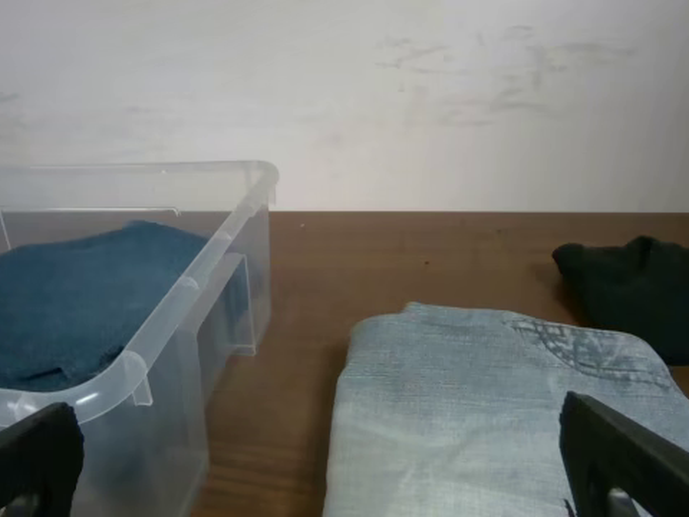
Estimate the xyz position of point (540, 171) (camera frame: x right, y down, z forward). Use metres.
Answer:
(0.238, -0.106, 0.592)

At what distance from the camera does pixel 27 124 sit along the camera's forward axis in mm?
614

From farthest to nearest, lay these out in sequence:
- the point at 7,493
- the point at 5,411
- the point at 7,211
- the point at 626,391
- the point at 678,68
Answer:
the point at 678,68, the point at 7,211, the point at 626,391, the point at 5,411, the point at 7,493

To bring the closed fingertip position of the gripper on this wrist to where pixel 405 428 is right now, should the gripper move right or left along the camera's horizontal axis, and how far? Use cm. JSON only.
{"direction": "right", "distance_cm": 4.2}

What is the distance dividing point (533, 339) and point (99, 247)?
33.8 centimetres

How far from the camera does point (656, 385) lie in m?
0.277

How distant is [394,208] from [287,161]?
0.507 feet

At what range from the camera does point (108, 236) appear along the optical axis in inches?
15.36

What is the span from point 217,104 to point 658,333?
1.692 feet

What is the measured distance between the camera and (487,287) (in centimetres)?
46.8

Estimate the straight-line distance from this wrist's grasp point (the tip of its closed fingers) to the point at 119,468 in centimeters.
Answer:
16.4

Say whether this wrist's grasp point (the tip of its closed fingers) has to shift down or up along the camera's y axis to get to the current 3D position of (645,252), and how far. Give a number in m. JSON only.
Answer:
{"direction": "up", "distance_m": 0.040}

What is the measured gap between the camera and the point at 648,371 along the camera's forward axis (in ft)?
0.932

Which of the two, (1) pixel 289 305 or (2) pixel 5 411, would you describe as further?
(1) pixel 289 305

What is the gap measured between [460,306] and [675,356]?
0.522 feet

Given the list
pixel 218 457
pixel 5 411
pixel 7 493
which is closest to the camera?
pixel 7 493

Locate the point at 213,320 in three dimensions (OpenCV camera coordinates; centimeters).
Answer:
(-8.8, 4.2, 30.4)

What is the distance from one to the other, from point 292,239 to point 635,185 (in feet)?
1.376

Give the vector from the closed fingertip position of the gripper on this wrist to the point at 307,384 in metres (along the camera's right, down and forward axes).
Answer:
(-0.020, 0.061, 0.260)

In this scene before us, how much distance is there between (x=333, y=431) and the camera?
0.265 meters

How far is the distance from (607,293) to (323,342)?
0.774ft

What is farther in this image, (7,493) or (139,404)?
(139,404)

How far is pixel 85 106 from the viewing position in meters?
0.596

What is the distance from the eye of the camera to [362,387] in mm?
284

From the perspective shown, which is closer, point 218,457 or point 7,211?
point 218,457

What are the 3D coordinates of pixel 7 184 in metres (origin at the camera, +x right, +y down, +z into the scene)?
(-0.326, -0.072, 0.419)

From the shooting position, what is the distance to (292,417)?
0.325m
